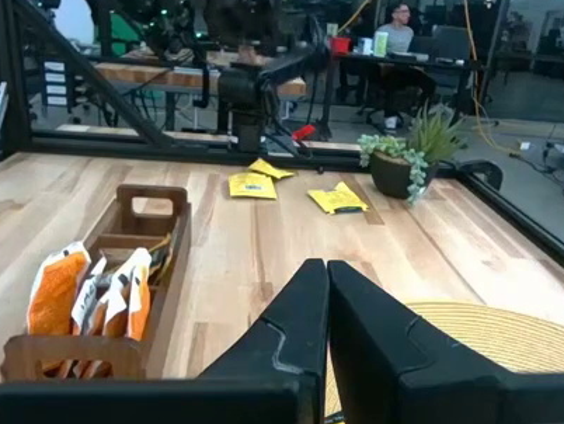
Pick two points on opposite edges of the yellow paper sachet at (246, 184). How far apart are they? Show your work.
True size ≈ 6.2 cm
Edges: (229, 184), (272, 186)
Apparent size = sqrt((272 - 229)^2 + (186 - 184)^2) = 43 px
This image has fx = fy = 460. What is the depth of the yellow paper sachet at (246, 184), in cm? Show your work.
Depth = focal length * true size / apparent size = 460 * 6.2 / 43 = 66.3 cm
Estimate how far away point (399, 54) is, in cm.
415.2
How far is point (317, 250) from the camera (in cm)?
51.1
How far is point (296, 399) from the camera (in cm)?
3.4
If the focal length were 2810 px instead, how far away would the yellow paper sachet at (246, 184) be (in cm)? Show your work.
Depth = focal length * true size / apparent size = 2810 * 6.2 / 43 = 405.2 cm
